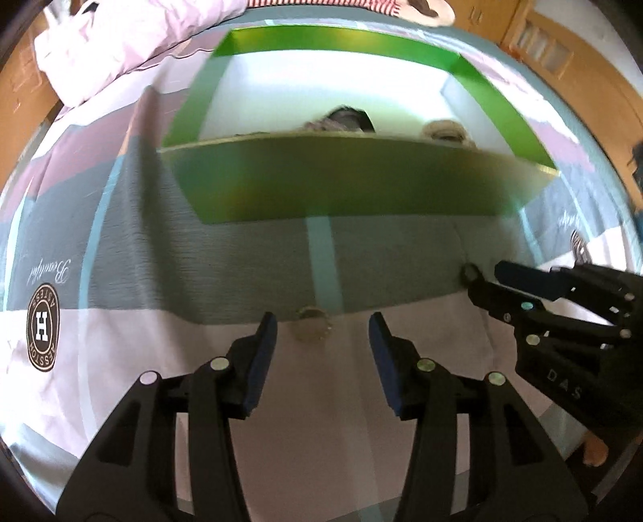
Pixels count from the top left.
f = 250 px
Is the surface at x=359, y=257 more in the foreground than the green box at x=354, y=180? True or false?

False.

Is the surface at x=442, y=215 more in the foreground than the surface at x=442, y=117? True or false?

True.

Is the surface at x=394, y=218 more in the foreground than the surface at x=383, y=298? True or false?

False.

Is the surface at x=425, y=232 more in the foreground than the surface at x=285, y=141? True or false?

False.

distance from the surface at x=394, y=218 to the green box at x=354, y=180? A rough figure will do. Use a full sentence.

The distance separating the surface at x=394, y=218 and the green box at x=354, y=180 is roughly 52 mm.

